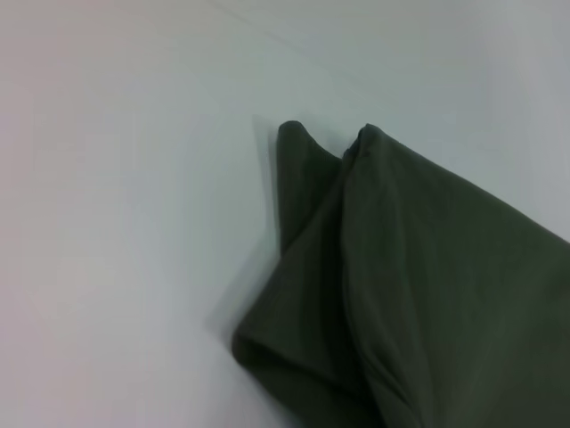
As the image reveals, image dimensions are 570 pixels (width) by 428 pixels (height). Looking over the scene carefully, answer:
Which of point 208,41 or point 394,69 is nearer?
point 208,41

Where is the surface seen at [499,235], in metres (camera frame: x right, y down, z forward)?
(0.147, 0.012, 0.366)

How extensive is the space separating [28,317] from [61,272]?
0.066ft

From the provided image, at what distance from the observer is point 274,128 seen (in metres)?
0.301

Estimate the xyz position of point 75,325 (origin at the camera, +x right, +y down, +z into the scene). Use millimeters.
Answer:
(-70, 37, 187)

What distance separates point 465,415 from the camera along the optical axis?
0.857 ft

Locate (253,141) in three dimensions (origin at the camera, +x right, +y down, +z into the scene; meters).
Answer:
(-0.014, -0.040, 0.286)

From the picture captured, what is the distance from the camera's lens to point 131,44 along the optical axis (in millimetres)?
272

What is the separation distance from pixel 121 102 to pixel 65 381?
0.419 ft

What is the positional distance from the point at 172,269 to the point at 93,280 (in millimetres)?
32

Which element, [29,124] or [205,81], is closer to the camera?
[29,124]

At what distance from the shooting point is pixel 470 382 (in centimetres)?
27.4

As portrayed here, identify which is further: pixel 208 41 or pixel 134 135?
pixel 208 41

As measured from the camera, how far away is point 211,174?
0.257 metres

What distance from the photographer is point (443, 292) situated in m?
0.299

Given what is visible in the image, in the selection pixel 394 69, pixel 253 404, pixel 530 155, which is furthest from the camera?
pixel 530 155

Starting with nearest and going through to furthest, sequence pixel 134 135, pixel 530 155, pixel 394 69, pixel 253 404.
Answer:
1. pixel 253 404
2. pixel 134 135
3. pixel 394 69
4. pixel 530 155

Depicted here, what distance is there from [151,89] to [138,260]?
0.310ft

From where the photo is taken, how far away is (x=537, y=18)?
2.426 feet

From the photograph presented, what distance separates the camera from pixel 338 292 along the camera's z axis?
0.260 m

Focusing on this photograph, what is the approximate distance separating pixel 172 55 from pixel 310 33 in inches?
4.95

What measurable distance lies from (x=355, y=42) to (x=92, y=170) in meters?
0.252

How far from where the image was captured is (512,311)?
0.330m
